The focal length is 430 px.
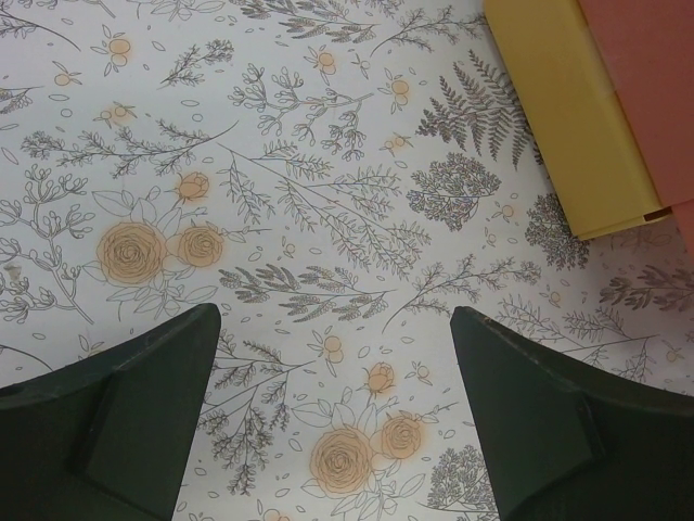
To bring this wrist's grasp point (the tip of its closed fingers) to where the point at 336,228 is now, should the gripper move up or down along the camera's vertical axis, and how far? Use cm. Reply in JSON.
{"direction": "up", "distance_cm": 4.2}

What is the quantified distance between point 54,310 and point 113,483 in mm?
204

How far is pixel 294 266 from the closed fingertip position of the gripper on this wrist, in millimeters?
132

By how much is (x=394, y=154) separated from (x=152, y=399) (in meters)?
0.25

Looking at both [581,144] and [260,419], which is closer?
[260,419]

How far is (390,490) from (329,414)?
0.06 meters

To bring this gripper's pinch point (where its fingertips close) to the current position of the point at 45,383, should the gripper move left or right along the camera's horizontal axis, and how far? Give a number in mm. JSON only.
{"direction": "left", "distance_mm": 55}

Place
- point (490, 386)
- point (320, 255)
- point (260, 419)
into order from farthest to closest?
point (320, 255) → point (260, 419) → point (490, 386)

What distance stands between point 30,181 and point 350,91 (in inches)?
8.49

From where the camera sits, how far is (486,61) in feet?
1.10

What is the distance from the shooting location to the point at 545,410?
8.4 cm

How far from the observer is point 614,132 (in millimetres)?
259

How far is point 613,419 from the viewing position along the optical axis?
63mm

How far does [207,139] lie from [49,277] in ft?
0.42

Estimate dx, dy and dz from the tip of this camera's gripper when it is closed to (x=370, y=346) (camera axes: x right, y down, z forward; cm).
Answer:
(2.2, 3.6, 12.9)

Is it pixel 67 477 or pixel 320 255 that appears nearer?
pixel 67 477

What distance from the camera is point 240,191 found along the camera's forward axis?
27.9cm

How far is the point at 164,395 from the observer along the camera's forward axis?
105mm

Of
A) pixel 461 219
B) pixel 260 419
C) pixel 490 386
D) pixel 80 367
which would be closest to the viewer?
pixel 80 367

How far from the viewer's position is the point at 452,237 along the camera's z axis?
0.30 meters

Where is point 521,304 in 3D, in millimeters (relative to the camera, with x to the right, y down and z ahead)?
(131, 29, 305)

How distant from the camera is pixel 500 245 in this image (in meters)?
0.31

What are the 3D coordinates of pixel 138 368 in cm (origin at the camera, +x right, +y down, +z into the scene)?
(-4.4, 2.3, 9.2)

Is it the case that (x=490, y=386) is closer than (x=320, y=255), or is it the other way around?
(x=490, y=386)

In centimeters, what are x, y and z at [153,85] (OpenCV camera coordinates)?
(-12.3, -11.9, 27.9)

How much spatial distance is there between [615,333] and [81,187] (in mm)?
384

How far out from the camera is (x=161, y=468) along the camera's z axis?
0.341ft
